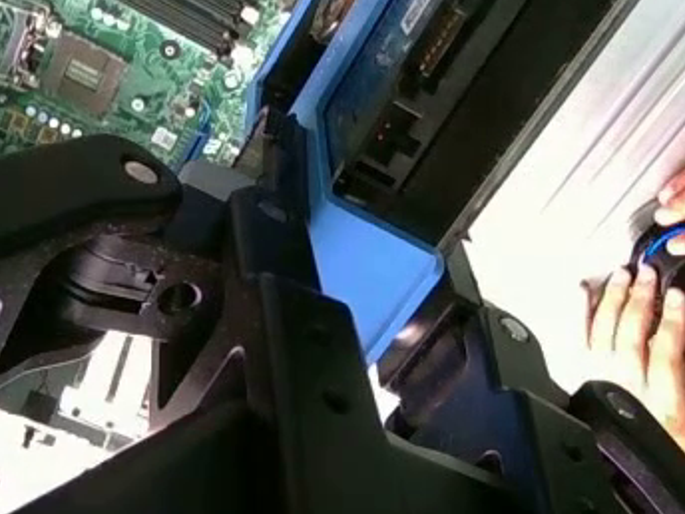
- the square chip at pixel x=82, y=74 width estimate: 4.1 cm
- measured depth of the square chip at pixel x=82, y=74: 45.5 cm
